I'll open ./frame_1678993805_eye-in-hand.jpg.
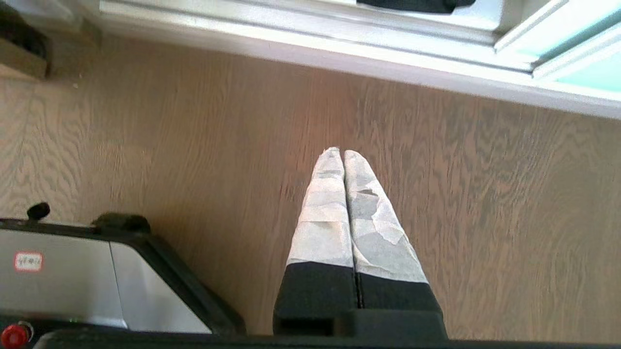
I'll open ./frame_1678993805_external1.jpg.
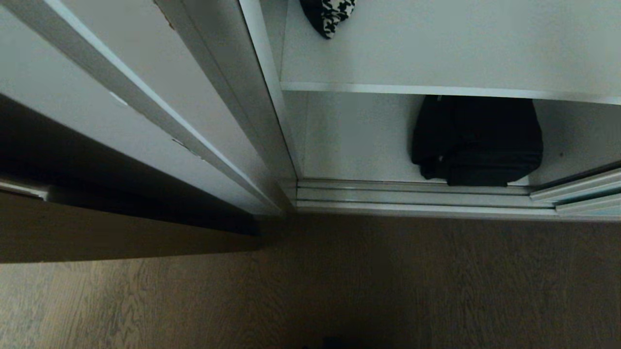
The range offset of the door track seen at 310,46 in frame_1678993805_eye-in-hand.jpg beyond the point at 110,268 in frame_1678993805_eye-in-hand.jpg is 19.7 centimeters.
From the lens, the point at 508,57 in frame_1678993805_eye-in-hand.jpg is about 60.2 centimeters away.
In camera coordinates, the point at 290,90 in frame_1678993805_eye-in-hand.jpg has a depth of 67.0 centimeters.
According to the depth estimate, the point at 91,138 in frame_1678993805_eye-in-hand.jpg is 65.4 centimeters from the camera.
